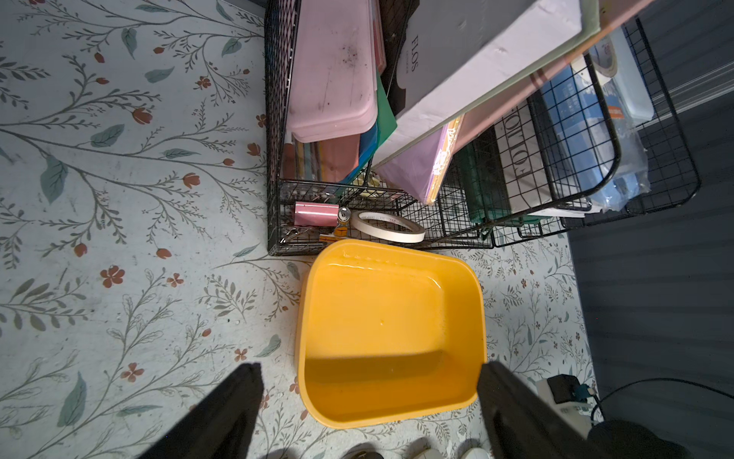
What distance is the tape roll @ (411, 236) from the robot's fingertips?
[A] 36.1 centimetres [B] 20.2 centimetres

[B] 20.2 centimetres

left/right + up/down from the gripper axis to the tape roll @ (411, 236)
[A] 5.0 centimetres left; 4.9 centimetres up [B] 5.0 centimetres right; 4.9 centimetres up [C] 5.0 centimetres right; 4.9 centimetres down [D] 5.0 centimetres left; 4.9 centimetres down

[C] 5.0 centimetres right; 4.9 centimetres down

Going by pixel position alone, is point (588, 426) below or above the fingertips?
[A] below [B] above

[A] below

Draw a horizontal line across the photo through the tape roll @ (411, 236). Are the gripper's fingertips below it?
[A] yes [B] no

[A] yes

